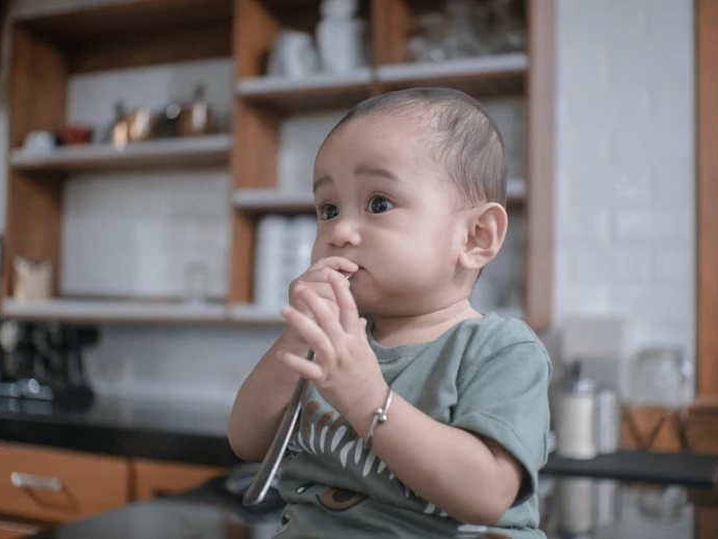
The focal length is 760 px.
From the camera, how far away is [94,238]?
2944 millimetres

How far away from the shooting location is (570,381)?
1740mm

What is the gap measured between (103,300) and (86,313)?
1.14ft

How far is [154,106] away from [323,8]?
857 mm

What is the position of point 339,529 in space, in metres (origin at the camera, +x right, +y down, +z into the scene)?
(-0.01, 0.19, 0.57)

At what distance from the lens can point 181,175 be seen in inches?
110

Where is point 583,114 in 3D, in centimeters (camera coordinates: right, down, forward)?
(65, -45, 218)

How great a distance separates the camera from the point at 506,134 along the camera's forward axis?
2.26m

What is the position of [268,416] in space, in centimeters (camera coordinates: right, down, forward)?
(-7, 12, 62)

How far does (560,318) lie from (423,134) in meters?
1.69

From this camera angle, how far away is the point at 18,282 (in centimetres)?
272

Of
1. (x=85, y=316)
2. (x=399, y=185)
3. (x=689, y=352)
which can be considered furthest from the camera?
(x=85, y=316)

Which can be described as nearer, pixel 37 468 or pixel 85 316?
pixel 37 468

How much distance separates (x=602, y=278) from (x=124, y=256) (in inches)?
68.9

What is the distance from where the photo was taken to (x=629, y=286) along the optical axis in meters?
2.11

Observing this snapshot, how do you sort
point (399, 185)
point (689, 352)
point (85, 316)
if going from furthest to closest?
point (85, 316), point (689, 352), point (399, 185)

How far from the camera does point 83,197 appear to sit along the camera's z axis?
2.97m

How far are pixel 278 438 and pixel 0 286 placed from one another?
8.19ft

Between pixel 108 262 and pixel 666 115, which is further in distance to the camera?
pixel 108 262

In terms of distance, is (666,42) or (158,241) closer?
(666,42)

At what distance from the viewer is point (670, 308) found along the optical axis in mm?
2063

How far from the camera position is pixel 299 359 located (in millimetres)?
466

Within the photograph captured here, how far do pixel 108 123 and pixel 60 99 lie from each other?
0.86 feet
